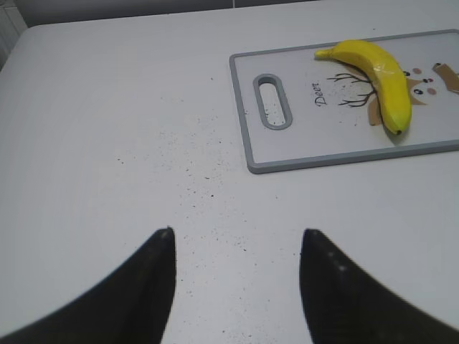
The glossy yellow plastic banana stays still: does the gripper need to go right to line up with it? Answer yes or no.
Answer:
Yes.
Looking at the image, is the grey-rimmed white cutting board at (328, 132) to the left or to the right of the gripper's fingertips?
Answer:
right
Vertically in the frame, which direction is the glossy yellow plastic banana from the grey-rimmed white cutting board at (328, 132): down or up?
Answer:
up
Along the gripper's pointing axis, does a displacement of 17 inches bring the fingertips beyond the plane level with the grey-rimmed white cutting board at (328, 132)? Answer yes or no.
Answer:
Yes.
